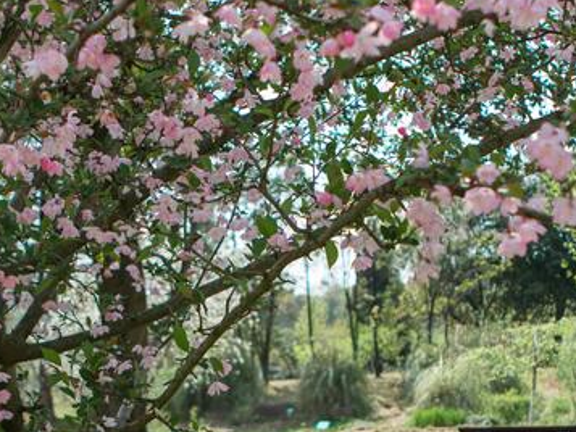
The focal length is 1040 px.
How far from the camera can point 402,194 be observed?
221cm

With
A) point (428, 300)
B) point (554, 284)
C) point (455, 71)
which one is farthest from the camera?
point (554, 284)

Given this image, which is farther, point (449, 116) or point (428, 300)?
point (428, 300)

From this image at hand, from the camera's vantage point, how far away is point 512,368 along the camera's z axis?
15.5 meters

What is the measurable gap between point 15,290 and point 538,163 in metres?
1.87

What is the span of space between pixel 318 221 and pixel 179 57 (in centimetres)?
69

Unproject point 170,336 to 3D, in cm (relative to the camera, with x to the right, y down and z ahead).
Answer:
(-39, 39, 338)

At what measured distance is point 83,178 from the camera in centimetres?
326

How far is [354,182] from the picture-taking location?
249cm

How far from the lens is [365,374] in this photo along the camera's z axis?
16987mm

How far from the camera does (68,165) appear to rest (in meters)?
3.28

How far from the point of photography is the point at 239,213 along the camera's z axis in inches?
161

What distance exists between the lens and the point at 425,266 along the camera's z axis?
101 inches

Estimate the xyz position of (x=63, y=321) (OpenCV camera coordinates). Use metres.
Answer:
(-0.85, 0.40, 3.93)

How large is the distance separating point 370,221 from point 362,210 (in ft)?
3.32

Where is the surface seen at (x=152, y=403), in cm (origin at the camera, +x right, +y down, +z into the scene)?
(-43, 59, 323)

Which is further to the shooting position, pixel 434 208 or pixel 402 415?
pixel 402 415

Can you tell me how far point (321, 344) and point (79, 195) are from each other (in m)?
15.8

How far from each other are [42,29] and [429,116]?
1.90 m

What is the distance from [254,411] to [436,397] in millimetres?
3223

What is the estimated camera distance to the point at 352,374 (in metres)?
16.6

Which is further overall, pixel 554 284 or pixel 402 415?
pixel 554 284

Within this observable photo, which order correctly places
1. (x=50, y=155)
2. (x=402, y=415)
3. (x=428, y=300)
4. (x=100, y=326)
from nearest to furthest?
(x=50, y=155)
(x=100, y=326)
(x=402, y=415)
(x=428, y=300)
